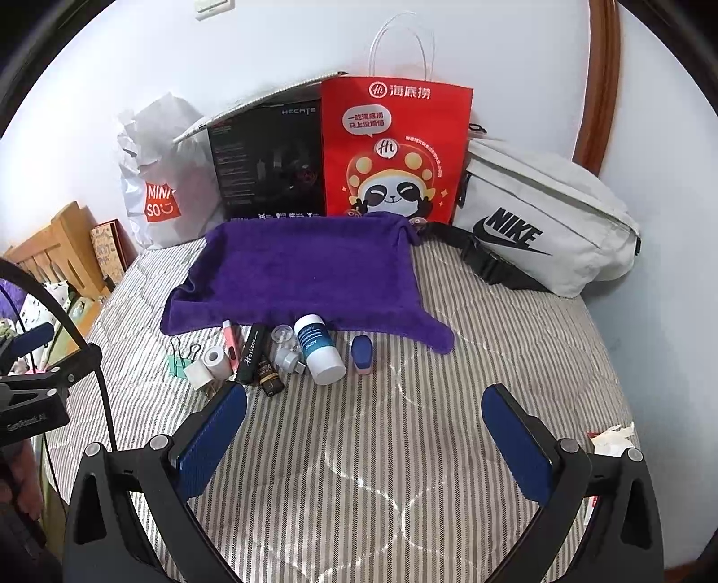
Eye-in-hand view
The distance from the camera to the white-and-blue bottle at x=320, y=350 comes out to 0.28 m.
From the lens, the pink tube at x=230, y=343 is about 0.31 m away.
The distance between the lens and the purple towel at x=296, y=273 is 0.40 m.
Of the black box at x=269, y=166 and the white charger plug at x=198, y=372, the one in front from the camera's view is the white charger plug.
